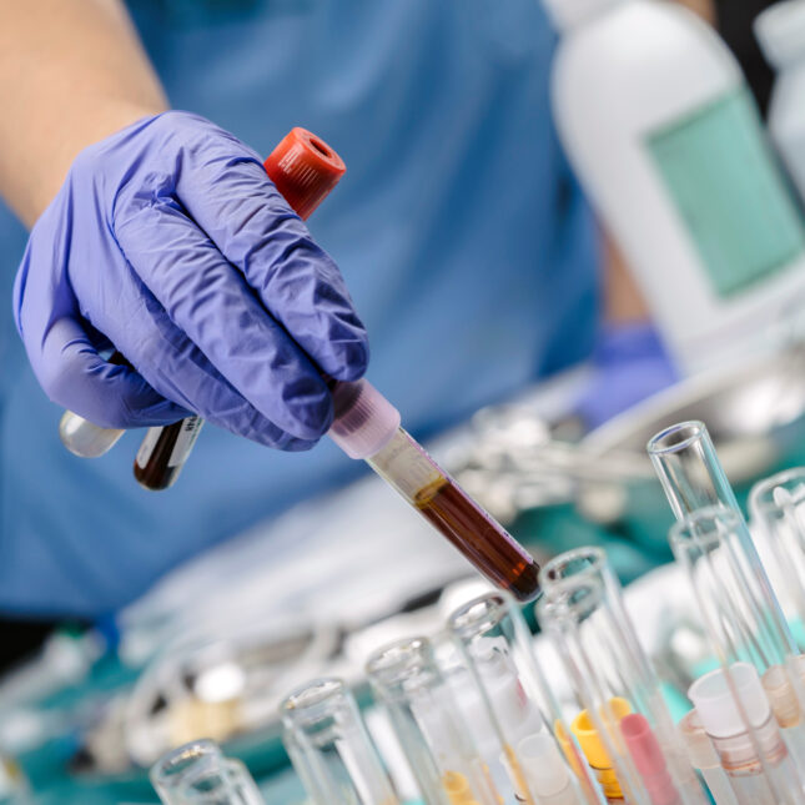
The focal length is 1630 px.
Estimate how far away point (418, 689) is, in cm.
35.3
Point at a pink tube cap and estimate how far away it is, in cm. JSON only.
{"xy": [362, 419], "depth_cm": 39.6}
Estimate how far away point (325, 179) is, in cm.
42.3
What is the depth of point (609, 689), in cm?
35.9
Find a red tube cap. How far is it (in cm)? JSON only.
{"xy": [303, 170], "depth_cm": 42.2}
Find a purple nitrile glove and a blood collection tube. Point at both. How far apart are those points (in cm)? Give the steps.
Purple nitrile glove: at (184, 291), depth ~ 39.8 cm
Blood collection tube: at (303, 195), depth ~ 42.6 cm
Gap in the image plane ~ 3.9 cm
Depth gap = 42.6 - 39.8 = 2.8 cm
Straight-line distance = sqrt(gap in the image plane**2 + depth gap**2) = sqrt(3.9**2 + 2.8**2) = 4.8 cm
